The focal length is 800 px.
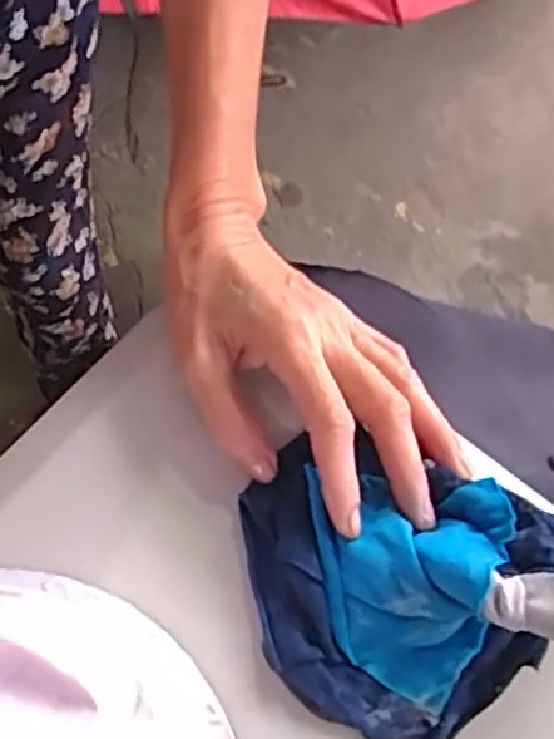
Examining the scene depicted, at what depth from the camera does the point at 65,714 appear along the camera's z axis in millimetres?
207

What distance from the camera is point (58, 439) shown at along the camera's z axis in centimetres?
33.6

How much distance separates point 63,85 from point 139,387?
29.4 cm

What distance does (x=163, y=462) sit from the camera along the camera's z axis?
13.03 inches

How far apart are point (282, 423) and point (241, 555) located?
0.061m

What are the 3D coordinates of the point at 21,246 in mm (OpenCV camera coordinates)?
(-211, -101, 659)

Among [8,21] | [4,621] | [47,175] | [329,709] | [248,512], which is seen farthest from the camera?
[47,175]

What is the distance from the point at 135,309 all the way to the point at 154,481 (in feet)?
2.895

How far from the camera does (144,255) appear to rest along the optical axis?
1.212 m

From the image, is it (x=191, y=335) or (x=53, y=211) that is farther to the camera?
(x=53, y=211)

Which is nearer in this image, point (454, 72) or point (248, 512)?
point (248, 512)

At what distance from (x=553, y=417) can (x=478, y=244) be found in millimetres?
514

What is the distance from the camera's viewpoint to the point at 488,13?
1.419 m

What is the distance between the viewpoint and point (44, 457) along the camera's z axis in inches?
13.07

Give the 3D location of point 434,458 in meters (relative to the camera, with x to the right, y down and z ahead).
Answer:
(0.060, 0.035, 0.314)

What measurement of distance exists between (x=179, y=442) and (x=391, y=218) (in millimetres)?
999

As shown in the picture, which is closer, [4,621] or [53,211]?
[4,621]

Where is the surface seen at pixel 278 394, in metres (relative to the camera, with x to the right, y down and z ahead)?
(0.001, 0.011, 0.344)

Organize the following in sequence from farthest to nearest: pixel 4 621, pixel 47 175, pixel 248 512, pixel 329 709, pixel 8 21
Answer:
pixel 47 175, pixel 8 21, pixel 248 512, pixel 329 709, pixel 4 621

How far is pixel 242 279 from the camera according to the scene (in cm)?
32.3

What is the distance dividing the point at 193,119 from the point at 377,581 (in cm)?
20.2

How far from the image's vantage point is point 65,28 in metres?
0.509

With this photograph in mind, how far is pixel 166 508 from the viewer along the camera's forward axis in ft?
1.063
